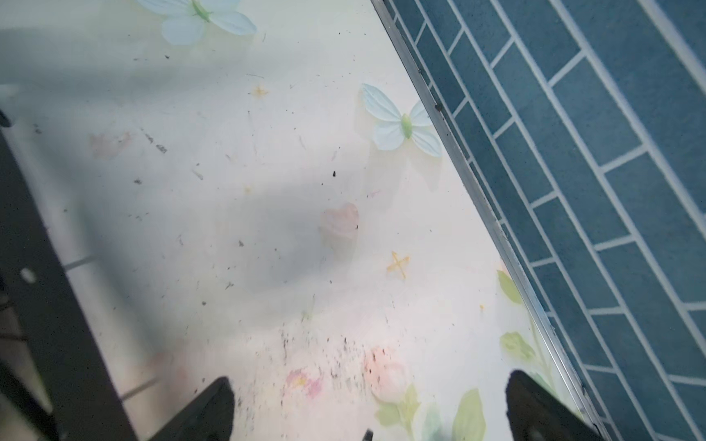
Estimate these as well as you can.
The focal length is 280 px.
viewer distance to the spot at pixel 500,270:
29.1 cm
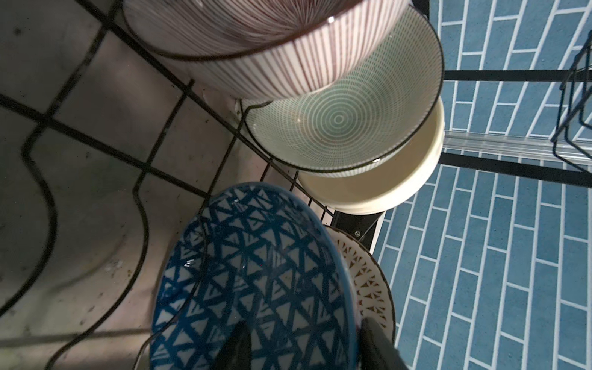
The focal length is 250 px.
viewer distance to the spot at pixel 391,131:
13.2 cm
